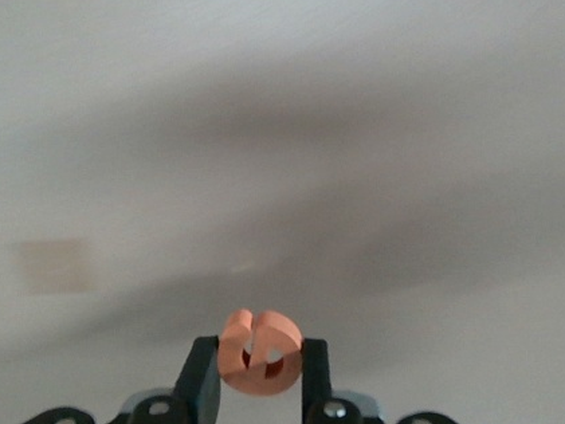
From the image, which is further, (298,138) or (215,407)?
(298,138)

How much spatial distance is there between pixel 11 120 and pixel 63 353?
3.98 inches

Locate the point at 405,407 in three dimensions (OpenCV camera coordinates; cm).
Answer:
(5.4, 8.6, 23.1)

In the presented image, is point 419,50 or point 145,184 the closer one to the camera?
point 419,50

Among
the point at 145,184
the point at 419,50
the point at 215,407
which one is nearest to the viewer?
the point at 215,407

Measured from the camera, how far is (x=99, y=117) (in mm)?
194

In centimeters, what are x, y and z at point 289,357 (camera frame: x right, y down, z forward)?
(0.2, 4.1, 15.0)

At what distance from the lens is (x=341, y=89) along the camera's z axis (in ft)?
0.615

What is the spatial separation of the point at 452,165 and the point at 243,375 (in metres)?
0.108

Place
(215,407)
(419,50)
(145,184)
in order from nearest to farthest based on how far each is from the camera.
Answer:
1. (215,407)
2. (419,50)
3. (145,184)

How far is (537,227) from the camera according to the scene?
0.661 feet

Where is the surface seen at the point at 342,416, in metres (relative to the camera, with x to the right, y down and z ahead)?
(0.013, 0.045, 0.117)

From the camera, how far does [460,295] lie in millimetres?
213

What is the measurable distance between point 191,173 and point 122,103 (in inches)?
1.42

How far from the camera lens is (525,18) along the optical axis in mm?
176

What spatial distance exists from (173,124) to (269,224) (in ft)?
0.174

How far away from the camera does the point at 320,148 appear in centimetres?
19.5

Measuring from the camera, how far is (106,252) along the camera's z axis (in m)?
0.212

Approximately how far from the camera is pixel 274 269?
0.695 ft

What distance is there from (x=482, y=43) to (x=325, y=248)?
0.317 ft

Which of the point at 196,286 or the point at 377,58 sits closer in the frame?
the point at 377,58

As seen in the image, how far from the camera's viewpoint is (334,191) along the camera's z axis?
0.656 feet

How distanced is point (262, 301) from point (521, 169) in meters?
0.115
